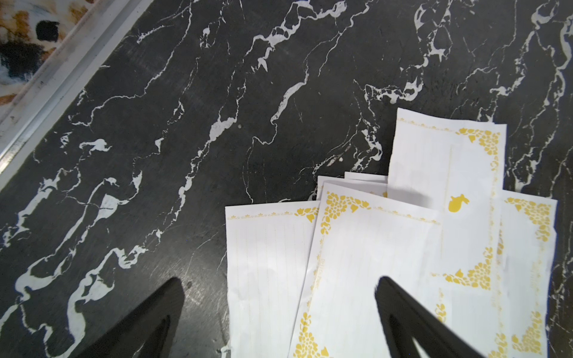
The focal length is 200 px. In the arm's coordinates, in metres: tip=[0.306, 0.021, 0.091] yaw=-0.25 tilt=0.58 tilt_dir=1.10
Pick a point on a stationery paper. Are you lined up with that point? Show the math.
Stationery paper: pixel (269, 230)
Where the gripper would land: (267, 246)
Gap right in the picture ≈ 0.002 m
Gap up in the picture ≈ 0.012 m
Picture right, in the arm's axes = (cos(yaw), sin(yaw)) = (cos(-0.25), sin(-0.25)) = (0.969, -0.247)
Picture up, in the arm's axes = (-sin(yaw), cos(yaw)) = (0.247, 0.969)
Move = gap right * picture right + gap up * picture up = 0.002 * (0.969, -0.247) + 0.012 * (0.247, 0.969) = (0.005, 0.011) m
Target = tip + move = (0.306, 0.021) + (0.005, 0.011) = (0.311, 0.032) m
Length of the move = sqrt(0.005^2 + 0.011^2) = 0.012 m
Lined up (within 0.02 m)? 0.012 < 0.02, so yes
